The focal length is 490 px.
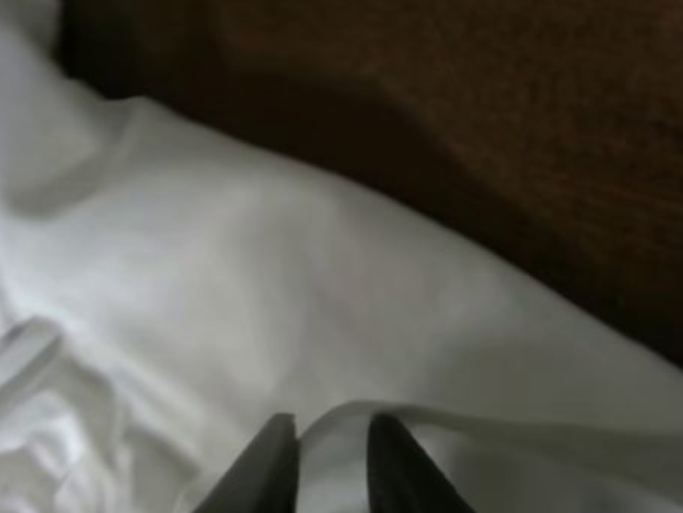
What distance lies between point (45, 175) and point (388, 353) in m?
0.100

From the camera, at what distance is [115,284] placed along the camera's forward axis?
13.7 cm

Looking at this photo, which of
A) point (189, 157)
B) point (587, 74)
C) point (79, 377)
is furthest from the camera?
point (79, 377)

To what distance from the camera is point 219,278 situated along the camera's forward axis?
11.9 centimetres

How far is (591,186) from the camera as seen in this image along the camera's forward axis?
94mm

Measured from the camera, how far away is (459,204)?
4.22 inches

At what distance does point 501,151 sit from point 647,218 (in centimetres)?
3.0

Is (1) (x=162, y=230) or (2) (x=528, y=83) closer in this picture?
(2) (x=528, y=83)

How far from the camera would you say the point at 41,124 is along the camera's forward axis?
12.7cm

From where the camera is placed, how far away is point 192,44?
138mm

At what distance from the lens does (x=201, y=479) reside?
14.4cm

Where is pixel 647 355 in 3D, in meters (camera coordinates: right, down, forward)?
(0.056, 0.018, 0.090)

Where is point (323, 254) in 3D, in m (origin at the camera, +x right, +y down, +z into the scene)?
(-0.004, 0.000, 0.108)

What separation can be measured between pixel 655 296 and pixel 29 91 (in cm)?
15.5

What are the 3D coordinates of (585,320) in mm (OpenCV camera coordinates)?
(46, 12, 94)

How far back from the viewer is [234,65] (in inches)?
5.18

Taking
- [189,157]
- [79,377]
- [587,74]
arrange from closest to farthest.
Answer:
[587,74] < [189,157] < [79,377]

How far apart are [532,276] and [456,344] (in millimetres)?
21

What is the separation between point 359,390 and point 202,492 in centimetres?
7.0

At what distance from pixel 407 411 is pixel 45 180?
0.358 feet

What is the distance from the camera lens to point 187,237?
0.119m

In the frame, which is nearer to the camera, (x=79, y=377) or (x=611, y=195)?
(x=611, y=195)
